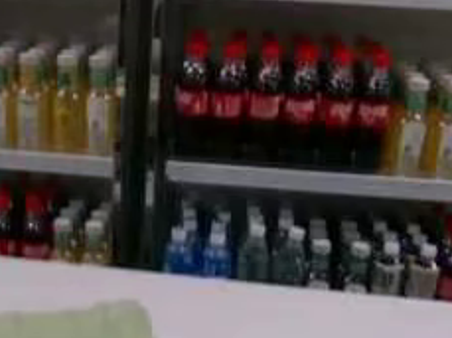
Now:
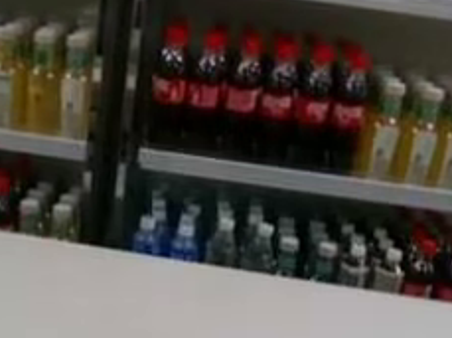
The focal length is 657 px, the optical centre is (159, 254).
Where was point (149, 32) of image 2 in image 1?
[169, 47]
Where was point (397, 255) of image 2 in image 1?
[432, 251]
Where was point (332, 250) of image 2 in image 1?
[365, 249]
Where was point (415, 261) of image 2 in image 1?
[450, 256]
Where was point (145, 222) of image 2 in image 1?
[175, 233]
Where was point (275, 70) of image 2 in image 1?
[296, 74]
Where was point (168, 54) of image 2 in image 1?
[189, 66]
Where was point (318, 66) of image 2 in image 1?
[340, 67]
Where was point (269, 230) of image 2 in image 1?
[300, 233]
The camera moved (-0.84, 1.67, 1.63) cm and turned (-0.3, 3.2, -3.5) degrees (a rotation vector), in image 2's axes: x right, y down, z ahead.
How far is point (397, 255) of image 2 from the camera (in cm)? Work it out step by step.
In image 1: (432, 251)
Lens distortion: small
With the camera's turn undone = (432, 251) rotated by (0.3, -3.2, 3.5) degrees = (390, 263)
Shift in y = 263 − 255 = 8 px, too small to triangulate
Estimated depth ≈ 135.3 cm
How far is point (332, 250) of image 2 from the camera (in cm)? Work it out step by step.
In image 1: (365, 249)
Lens distortion: small
With the camera's turn undone = (365, 249) rotated by (0.3, -3.2, 3.5) degrees = (325, 257)
Shift in x = 325 − 332 = -7 px, too small to triangulate
Estimated depth ≈ 135.9 cm
